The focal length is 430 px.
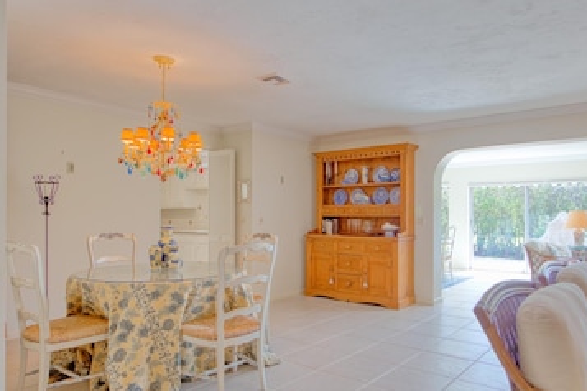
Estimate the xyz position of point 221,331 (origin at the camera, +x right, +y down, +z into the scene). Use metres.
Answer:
(-0.44, 0.87, 2.77)

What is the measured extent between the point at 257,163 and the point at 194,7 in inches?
129

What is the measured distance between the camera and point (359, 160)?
20.8 feet

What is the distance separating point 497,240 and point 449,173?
5.83 ft

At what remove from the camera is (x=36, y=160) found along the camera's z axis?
4.47 m

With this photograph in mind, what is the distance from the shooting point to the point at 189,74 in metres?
3.83

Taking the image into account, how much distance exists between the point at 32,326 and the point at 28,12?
190cm

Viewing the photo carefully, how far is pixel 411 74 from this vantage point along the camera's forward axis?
3594 millimetres

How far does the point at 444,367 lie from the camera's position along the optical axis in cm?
320

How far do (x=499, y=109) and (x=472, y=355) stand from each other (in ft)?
8.79

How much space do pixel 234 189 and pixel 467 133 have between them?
3090 mm

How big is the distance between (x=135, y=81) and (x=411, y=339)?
3474 millimetres

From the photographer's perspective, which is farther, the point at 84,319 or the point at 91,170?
the point at 91,170

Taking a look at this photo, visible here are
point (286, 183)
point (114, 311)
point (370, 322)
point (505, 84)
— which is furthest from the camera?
point (286, 183)

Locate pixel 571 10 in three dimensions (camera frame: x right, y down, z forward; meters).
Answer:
(1.61, -1.06, 2.36)

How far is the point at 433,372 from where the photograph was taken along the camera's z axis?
3.11m

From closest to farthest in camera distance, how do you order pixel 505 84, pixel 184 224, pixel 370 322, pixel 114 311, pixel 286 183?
pixel 114 311, pixel 505 84, pixel 370 322, pixel 286 183, pixel 184 224

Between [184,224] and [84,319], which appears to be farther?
[184,224]

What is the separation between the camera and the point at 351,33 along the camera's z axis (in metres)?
2.84

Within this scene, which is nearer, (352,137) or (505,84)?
(505,84)

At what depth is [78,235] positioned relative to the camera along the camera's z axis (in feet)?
15.4

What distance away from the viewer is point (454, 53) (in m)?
3.08

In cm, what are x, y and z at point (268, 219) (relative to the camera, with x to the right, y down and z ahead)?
(-29, 34, 594)
